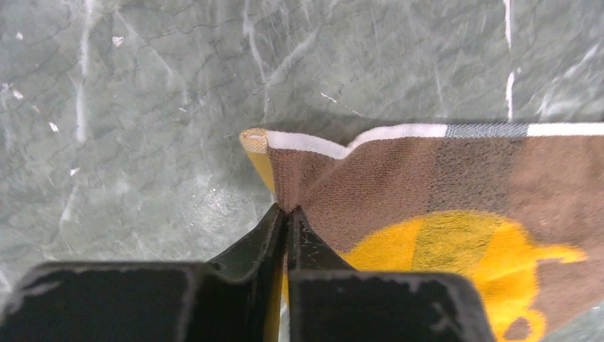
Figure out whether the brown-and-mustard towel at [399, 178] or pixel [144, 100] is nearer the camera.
Pixel [144, 100].
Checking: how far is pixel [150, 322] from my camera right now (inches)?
1.2in.
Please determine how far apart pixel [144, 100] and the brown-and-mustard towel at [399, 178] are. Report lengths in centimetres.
12.6cm.
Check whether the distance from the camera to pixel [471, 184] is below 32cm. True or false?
True.
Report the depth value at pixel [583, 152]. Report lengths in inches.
6.7in.
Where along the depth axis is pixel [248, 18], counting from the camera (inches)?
4.7in.
